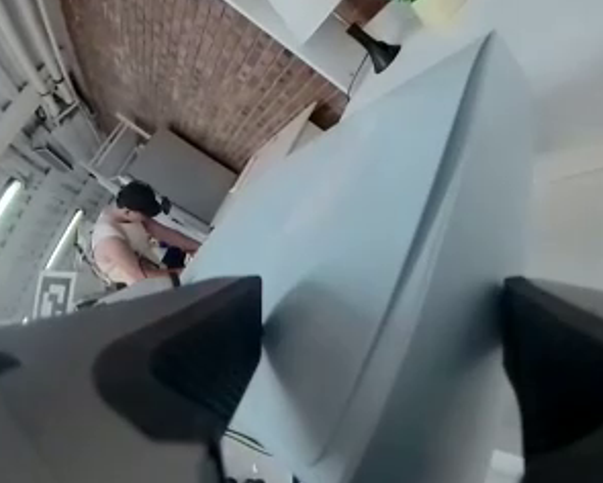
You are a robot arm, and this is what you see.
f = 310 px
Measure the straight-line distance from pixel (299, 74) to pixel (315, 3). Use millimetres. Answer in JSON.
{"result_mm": 747}
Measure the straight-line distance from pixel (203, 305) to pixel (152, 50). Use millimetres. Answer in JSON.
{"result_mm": 2061}
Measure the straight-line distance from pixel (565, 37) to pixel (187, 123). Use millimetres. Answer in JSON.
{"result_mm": 2562}
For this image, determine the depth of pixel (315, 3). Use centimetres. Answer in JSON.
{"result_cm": 52.2}
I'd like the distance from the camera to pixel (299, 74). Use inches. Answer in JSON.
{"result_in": 48.5}
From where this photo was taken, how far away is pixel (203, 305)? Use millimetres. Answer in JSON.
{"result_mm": 79}
